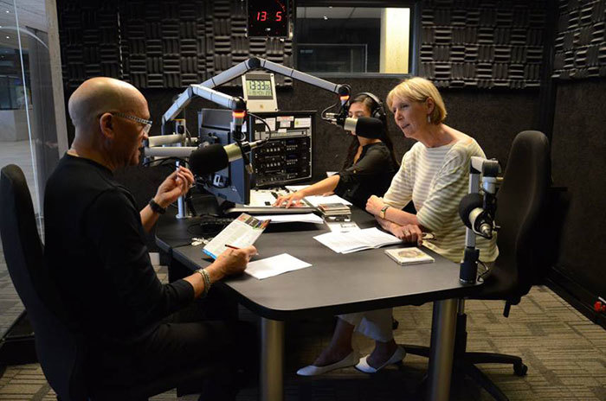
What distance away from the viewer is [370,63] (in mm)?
4461

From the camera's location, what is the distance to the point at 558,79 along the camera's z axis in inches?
147

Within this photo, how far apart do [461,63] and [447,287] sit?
107 inches

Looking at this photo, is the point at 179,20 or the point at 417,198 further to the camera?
the point at 179,20

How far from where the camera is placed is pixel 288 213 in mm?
2379

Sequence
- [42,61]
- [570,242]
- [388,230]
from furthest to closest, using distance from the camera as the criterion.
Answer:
[570,242] > [42,61] > [388,230]

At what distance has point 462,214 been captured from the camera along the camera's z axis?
1525 millimetres

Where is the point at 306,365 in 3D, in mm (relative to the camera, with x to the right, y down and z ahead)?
(15, 839, 2611)

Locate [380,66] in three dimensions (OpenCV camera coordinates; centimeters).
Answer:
(66, -114, 438)

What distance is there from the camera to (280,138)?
111 inches

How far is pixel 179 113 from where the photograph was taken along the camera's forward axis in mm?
2494

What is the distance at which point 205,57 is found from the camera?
149 inches

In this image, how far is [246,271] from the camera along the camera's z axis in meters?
1.73

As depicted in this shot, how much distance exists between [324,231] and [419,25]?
225cm

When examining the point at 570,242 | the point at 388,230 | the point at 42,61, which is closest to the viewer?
the point at 388,230

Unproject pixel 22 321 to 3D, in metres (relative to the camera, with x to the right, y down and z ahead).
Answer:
(-1.48, 0.64, 2.72)

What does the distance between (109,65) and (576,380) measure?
3.53 m

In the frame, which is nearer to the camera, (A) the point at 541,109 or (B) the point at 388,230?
(B) the point at 388,230

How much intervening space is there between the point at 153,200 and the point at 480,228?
1237mm

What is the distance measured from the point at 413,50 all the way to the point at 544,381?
2.47 meters

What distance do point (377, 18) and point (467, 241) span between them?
4521mm

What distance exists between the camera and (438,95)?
223 centimetres
